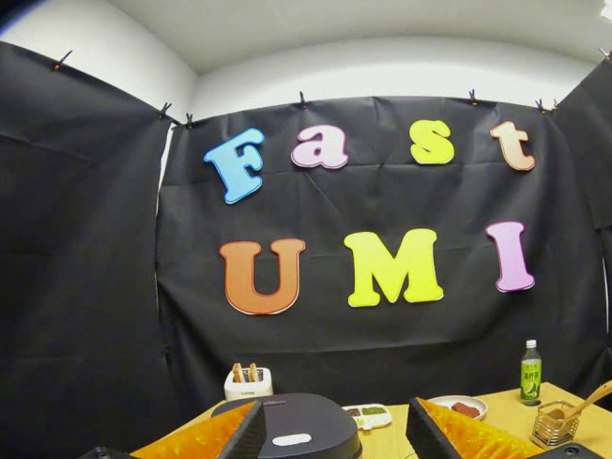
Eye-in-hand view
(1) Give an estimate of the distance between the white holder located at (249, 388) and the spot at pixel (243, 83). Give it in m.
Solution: 2.201
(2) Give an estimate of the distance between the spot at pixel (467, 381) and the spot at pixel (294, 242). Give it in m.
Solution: 0.892
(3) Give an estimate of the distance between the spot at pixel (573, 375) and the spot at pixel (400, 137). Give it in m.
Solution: 1.357
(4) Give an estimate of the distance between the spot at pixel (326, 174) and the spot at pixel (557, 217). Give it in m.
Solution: 1.002
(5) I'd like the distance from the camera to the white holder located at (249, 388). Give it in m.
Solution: 0.614
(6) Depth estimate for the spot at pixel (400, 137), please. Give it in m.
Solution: 1.177
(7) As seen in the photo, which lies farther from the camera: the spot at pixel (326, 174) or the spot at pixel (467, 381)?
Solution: spot at pixel (326, 174)
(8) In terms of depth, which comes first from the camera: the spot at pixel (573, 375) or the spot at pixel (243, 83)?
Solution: spot at pixel (573, 375)
